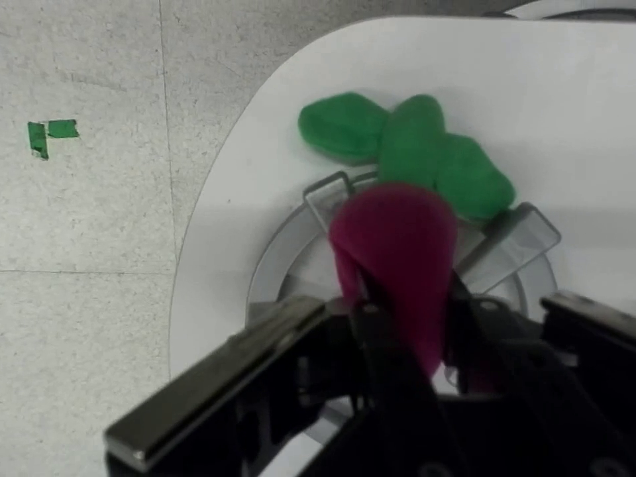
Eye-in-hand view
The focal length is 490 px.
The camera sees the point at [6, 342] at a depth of 74.4 centimeters.
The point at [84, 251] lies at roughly 70.0 centimeters from the camera.
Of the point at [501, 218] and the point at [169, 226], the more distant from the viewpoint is the point at [169, 226].
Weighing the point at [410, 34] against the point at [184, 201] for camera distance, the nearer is the point at [410, 34].
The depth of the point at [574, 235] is 18.9 centimeters.
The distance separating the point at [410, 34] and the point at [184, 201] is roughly 53.1 centimeters.
